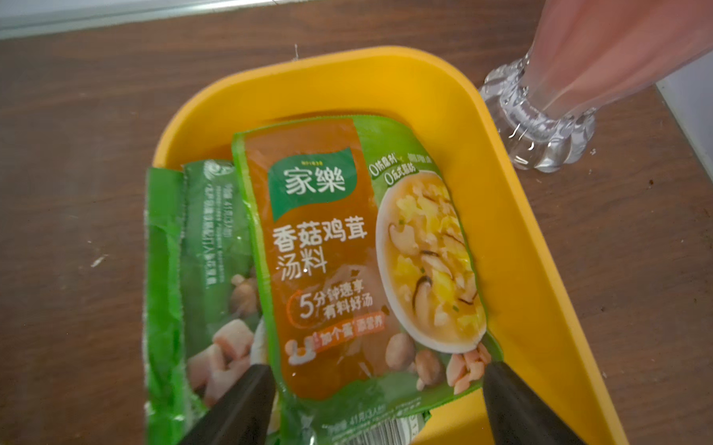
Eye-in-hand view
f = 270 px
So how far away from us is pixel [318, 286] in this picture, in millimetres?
113
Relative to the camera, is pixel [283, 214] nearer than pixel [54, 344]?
Yes.
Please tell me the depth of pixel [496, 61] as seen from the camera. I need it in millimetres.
235
